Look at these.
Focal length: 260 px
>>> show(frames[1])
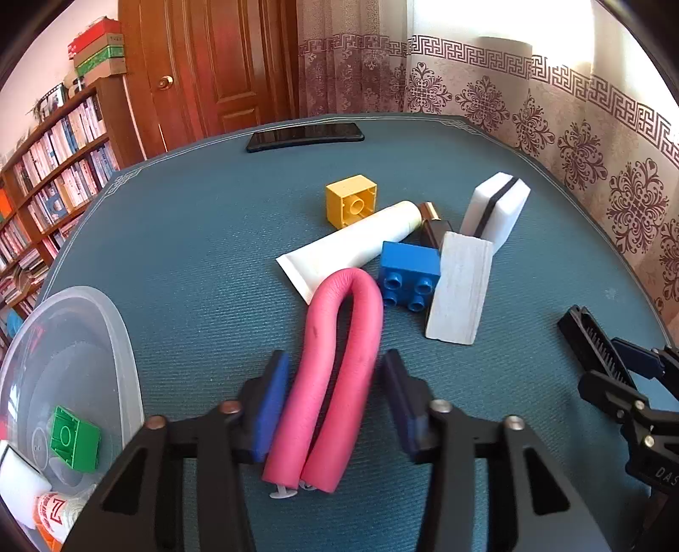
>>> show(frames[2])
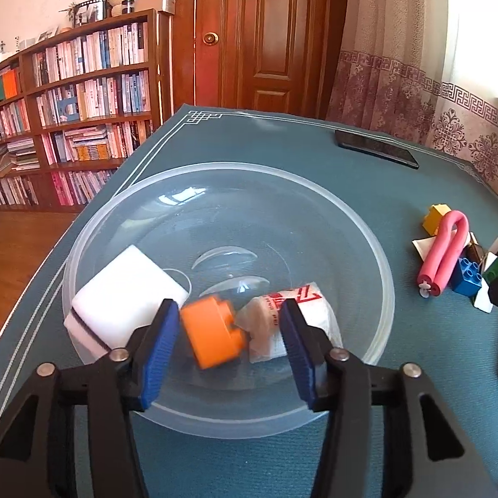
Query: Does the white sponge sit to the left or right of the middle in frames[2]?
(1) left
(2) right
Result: (1)
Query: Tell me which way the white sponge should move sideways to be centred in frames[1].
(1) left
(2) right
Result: (1)
